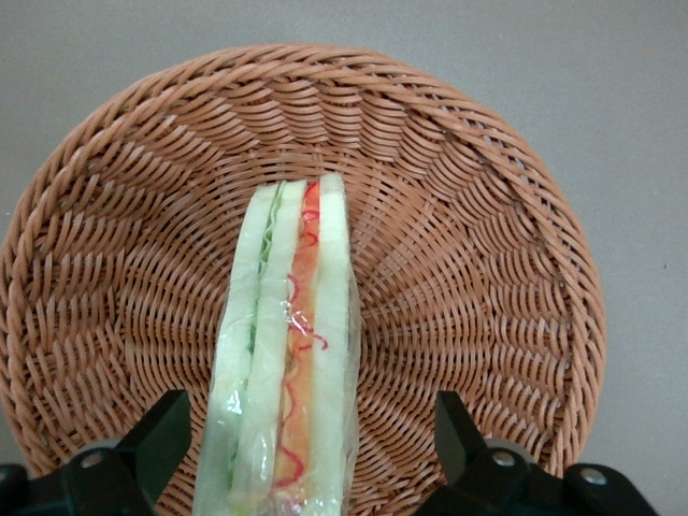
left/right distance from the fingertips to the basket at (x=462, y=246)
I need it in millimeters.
77 right
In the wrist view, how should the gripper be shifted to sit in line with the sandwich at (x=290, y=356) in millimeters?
9 left / 19 up
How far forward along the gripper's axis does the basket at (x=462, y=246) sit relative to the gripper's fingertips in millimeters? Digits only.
79
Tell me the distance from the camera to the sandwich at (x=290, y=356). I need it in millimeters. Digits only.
154
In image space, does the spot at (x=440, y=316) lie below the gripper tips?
no
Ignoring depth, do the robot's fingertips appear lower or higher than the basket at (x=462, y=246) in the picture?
lower
